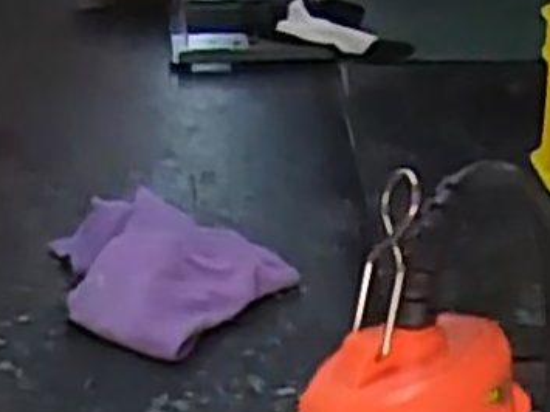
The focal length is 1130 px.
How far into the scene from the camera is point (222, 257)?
1.108 metres

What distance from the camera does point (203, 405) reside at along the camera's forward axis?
0.964 m

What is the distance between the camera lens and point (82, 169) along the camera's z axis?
4.430 ft

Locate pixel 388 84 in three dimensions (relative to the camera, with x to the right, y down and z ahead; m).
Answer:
(0.162, -0.174, 1.609)

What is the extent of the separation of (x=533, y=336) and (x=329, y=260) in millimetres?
254

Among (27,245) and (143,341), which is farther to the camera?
(27,245)

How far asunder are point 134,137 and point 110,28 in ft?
1.216

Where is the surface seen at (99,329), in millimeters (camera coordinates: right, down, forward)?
(-159, 112, 1036)

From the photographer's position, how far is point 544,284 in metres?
1.096

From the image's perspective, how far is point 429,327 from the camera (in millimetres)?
236

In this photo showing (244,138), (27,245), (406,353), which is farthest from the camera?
(244,138)

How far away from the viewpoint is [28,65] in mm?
1559

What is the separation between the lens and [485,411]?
0.228 m

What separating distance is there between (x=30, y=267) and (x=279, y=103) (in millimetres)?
512

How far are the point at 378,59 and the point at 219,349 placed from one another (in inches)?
28.74

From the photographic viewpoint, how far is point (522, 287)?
1.109 m

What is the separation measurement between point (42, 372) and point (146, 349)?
93 mm

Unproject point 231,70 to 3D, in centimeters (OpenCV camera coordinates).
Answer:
(-6.3, -19.9, 165.7)

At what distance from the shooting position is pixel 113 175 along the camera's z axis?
4.449ft

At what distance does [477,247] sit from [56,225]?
18.48 inches

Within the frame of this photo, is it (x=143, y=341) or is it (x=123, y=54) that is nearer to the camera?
(x=143, y=341)

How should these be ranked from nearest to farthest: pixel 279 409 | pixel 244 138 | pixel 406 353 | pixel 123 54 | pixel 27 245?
pixel 406 353
pixel 279 409
pixel 27 245
pixel 244 138
pixel 123 54

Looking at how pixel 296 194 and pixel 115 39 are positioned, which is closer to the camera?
pixel 296 194
